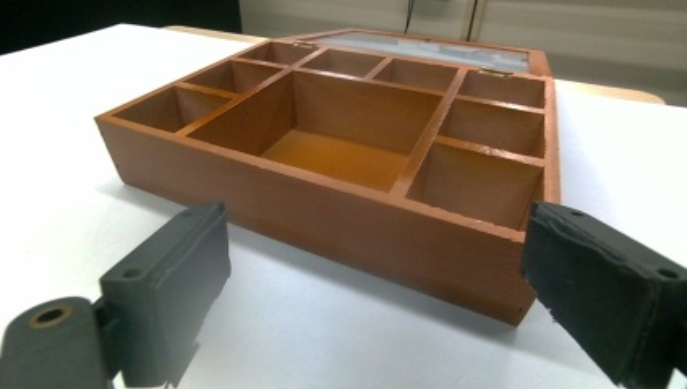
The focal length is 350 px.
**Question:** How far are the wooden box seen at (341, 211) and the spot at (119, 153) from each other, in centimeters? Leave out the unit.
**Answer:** 15.8

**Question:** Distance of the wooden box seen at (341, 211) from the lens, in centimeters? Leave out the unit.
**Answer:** 16.5

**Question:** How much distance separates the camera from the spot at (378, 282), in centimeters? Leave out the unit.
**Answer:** 18.0

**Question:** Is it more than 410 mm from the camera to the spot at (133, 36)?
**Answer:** yep

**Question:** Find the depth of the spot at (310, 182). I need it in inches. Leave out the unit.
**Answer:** 6.4

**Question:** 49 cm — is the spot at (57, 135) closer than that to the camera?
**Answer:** yep

